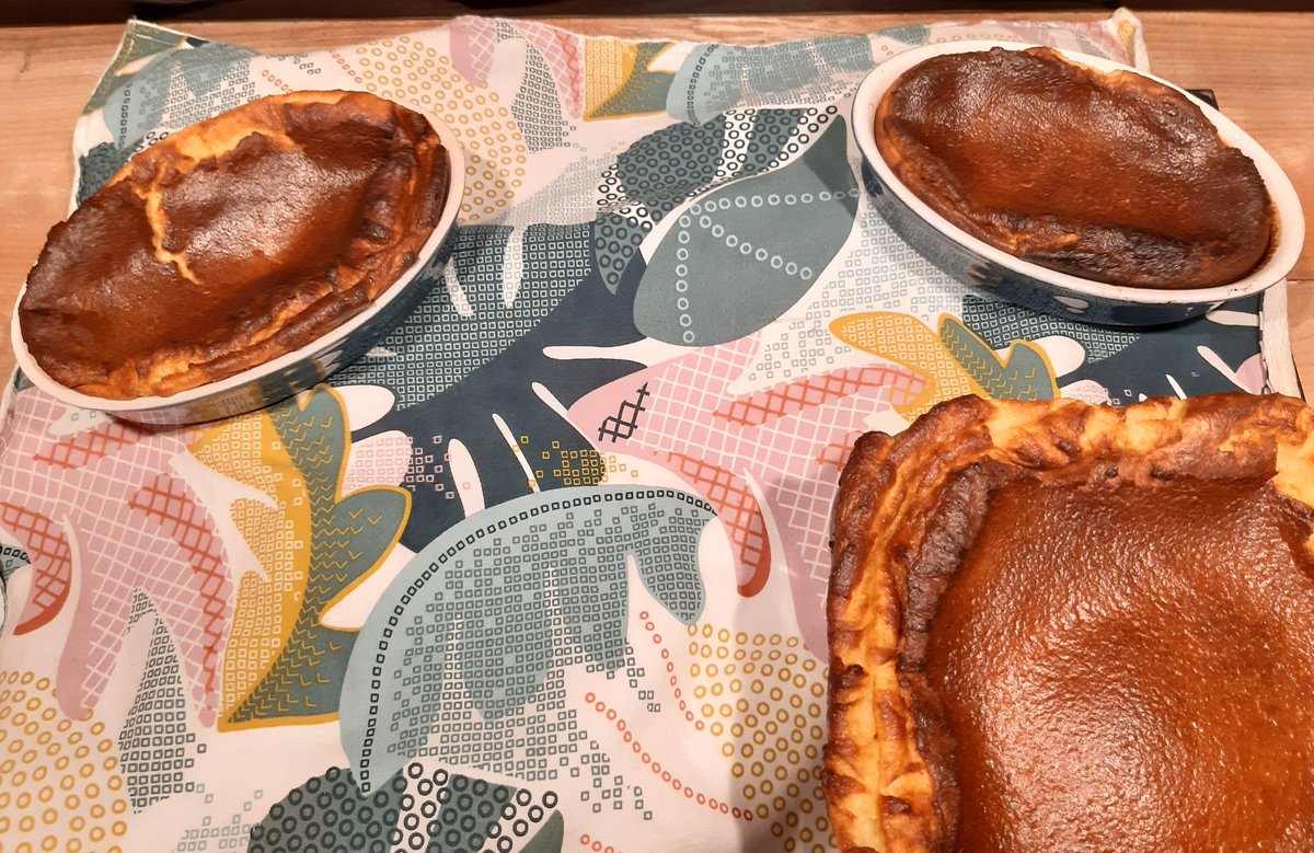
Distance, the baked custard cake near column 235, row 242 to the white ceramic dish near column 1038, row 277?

My estimate is 315 millimetres.

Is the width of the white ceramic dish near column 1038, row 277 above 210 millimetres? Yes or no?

No.

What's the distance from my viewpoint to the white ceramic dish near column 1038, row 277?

426 millimetres.

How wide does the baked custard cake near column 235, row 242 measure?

Maybe 96 millimetres.

